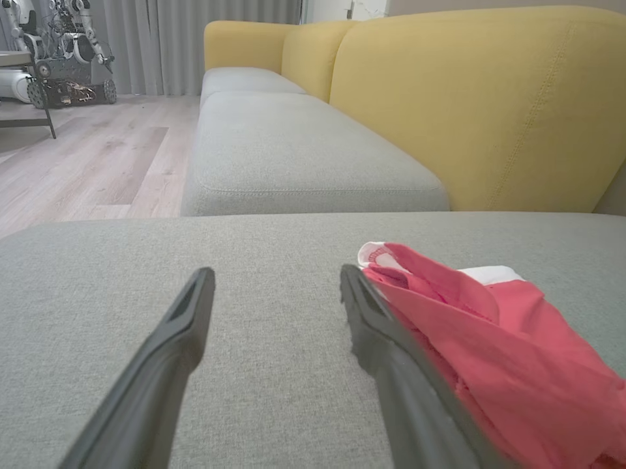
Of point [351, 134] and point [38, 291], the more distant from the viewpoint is point [351, 134].
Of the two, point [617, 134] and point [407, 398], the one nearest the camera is point [407, 398].
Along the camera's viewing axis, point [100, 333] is 8.9 inches out.
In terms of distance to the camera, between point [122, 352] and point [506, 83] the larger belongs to point [506, 83].
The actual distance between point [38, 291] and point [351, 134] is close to 31.2 inches.
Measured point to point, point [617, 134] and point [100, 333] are 35.5 inches apart.
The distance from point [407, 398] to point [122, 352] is 8.8 inches.
